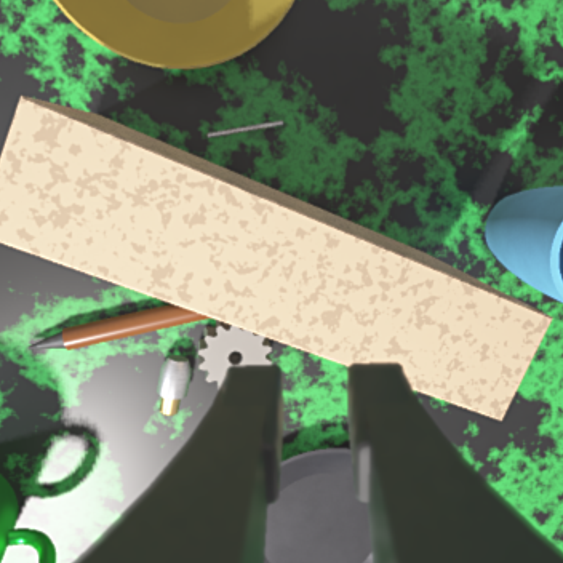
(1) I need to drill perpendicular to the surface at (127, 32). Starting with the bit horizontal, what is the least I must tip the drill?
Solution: roughly 39°
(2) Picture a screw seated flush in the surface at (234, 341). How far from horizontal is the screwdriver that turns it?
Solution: roughly 90°
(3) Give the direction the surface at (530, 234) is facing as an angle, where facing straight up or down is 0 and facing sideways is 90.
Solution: roughly 88°
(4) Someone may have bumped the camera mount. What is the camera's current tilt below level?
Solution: roughly 75°
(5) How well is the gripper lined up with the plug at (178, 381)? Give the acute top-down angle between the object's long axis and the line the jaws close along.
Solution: roughly 76°
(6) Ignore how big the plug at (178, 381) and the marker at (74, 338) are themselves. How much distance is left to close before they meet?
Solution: roughly 0.018 m
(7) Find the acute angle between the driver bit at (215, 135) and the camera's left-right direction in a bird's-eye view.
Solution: roughly 10°
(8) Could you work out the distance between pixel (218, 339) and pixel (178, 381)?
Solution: roughly 0.036 m
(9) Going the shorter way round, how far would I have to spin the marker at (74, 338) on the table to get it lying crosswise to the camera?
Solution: roughly 11°
